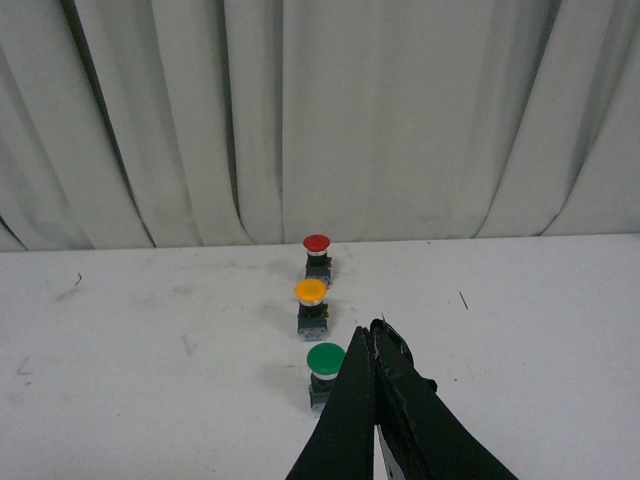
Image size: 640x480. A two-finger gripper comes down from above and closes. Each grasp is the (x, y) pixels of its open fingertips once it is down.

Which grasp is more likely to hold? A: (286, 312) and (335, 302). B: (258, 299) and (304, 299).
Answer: A

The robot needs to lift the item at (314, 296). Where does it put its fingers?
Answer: [[287, 307], [335, 307]]

